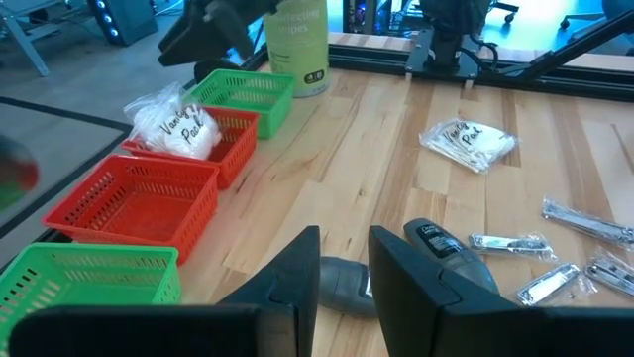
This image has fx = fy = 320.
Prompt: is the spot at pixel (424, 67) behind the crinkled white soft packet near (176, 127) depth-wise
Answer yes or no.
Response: Yes

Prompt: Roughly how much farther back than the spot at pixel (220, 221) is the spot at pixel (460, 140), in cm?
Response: About 5.9cm

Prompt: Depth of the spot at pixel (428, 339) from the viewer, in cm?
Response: About 6.2cm

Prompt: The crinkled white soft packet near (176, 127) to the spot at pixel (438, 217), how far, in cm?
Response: About 34.3cm

